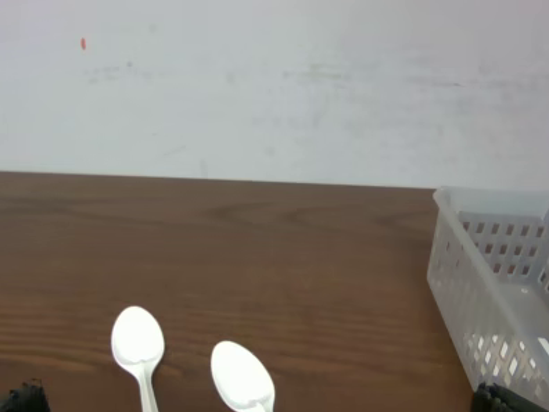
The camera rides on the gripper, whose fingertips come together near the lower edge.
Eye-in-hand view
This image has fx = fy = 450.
Query: In a straight line, how far is the white plastic spoon at column 244, row 386 from the fingertips?
Result: 0.22 m
